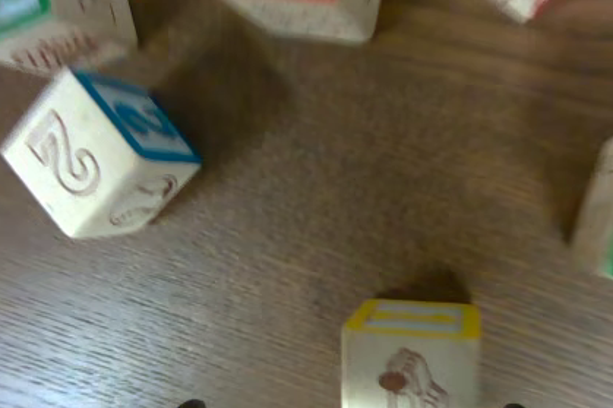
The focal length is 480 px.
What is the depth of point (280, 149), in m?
0.135
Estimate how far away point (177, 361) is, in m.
0.154
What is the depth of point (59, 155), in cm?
11.8
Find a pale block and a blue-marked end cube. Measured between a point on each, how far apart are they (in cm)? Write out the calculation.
Pale block: pixel (100, 157), depth ≈ 11.5 cm
Blue-marked end cube: pixel (126, 101), depth ≈ 12.4 cm
Offset in the image plane ≈ 1.7 cm
Depth offset = 12.4 - 11.5 = 0.9 cm
Straight-line distance = sqrt(offset in the image plane^2 + depth offset^2) = sqrt(1.7^2 + 0.9^2) = 1.9 cm
